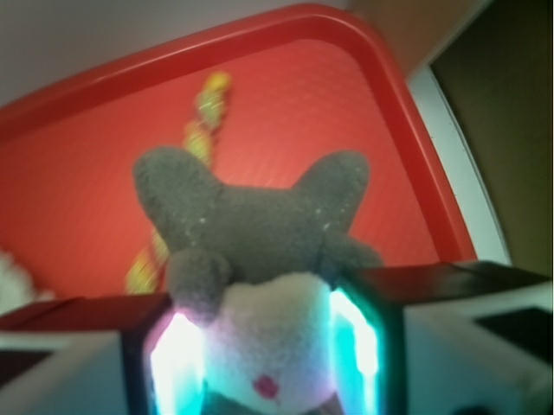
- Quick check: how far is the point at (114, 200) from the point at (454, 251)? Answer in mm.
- 234 mm
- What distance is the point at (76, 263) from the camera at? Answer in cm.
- 19.1 cm
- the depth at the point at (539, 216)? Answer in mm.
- 173 mm
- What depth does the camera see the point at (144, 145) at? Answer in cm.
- 20.0 cm
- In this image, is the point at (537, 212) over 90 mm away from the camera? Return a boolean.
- True
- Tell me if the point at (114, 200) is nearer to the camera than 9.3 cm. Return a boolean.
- False
